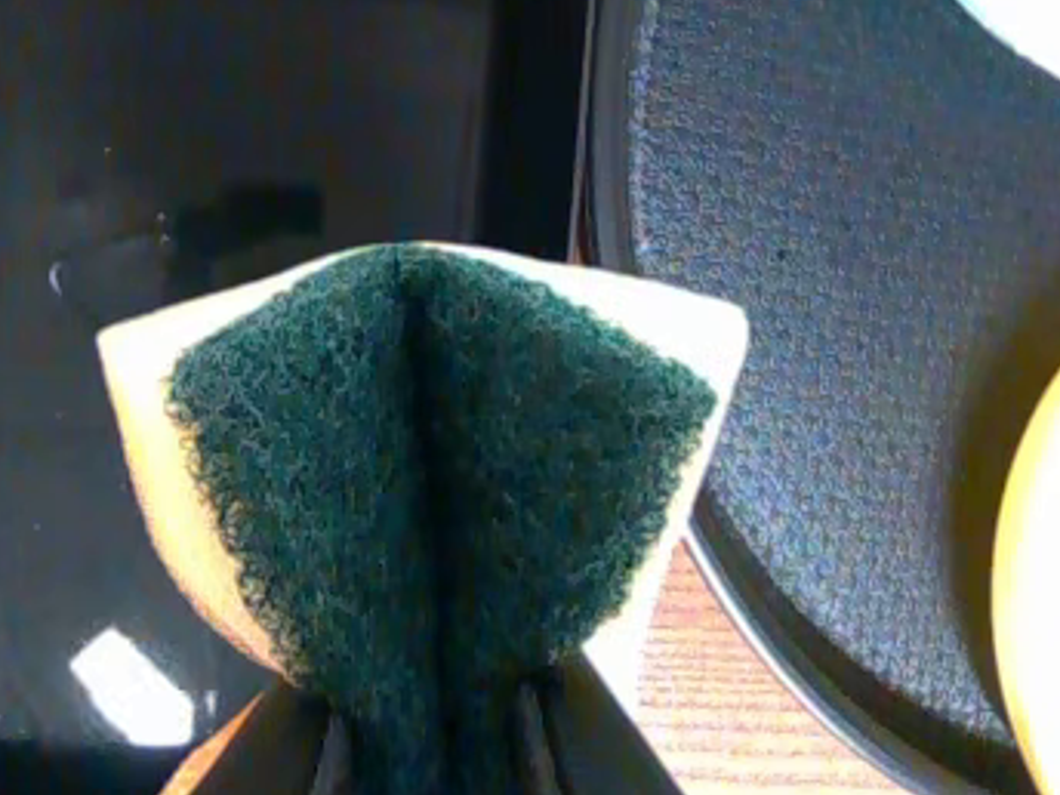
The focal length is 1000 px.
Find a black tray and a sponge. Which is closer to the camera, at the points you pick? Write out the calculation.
Black tray: at (852, 174), depth ≈ 23.6 cm
Sponge: at (420, 414), depth ≈ 8.6 cm
Depths: 8.6 < 23.6
Answer: sponge
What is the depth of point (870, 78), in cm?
23.5
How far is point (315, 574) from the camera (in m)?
0.075
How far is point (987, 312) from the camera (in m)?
0.245
